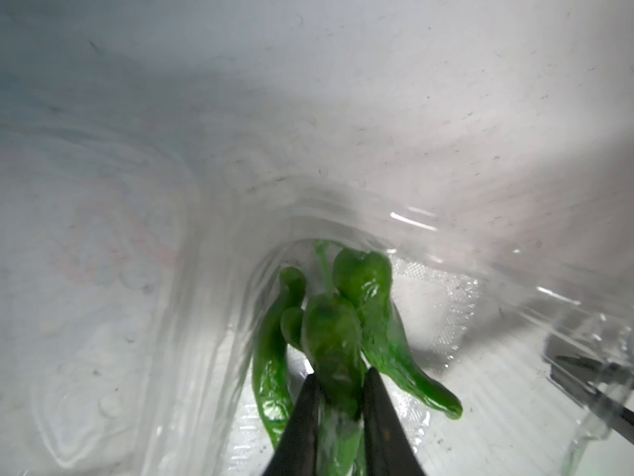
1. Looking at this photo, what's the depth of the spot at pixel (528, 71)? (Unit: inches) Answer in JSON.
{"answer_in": 3.9}
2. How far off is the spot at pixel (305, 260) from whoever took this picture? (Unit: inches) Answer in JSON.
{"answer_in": 4.4}
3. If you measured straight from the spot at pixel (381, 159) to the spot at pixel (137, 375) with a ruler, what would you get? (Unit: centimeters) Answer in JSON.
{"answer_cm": 13.0}
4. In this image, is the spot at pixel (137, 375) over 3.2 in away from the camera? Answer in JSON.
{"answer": true}
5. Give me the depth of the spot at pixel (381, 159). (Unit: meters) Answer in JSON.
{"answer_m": 0.103}
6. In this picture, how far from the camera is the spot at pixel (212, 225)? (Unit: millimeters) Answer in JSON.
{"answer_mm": 104}
